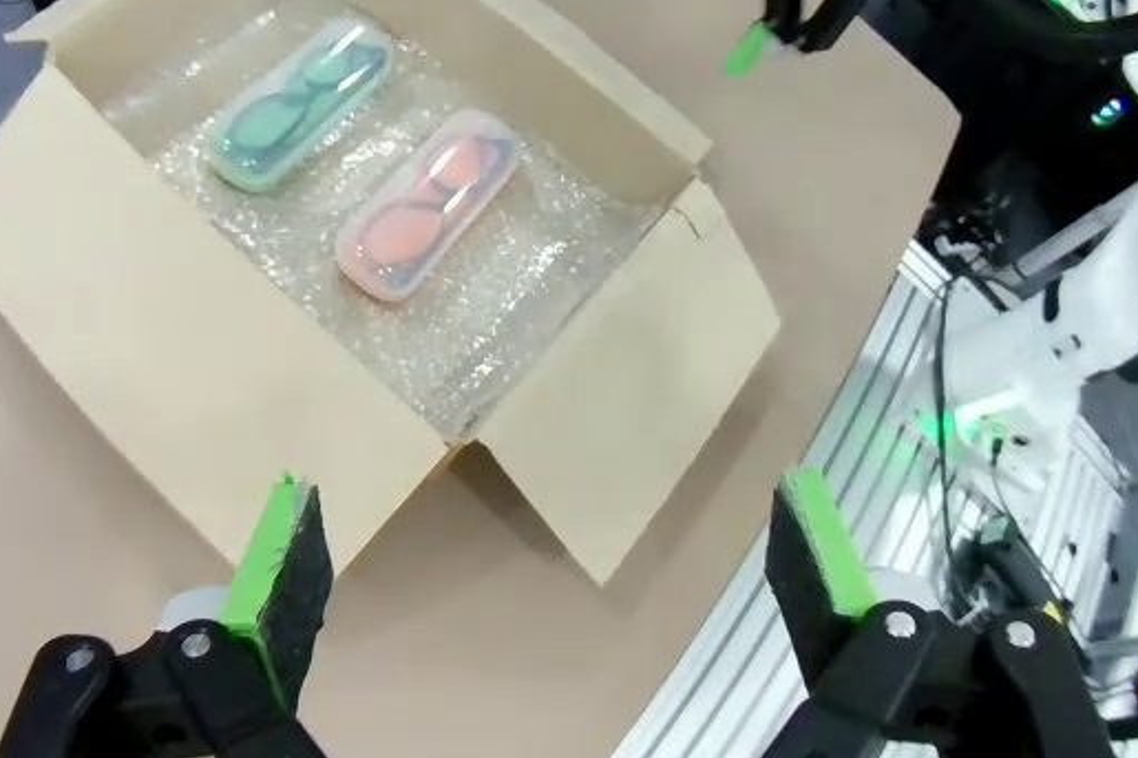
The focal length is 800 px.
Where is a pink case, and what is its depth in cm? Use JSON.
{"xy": [427, 202], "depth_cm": 55.4}
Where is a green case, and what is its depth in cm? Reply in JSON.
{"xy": [299, 102], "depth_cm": 53.4}
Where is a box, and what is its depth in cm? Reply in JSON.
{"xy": [140, 328], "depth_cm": 40.8}
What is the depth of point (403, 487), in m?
0.39
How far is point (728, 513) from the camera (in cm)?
53.2
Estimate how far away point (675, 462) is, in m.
0.48
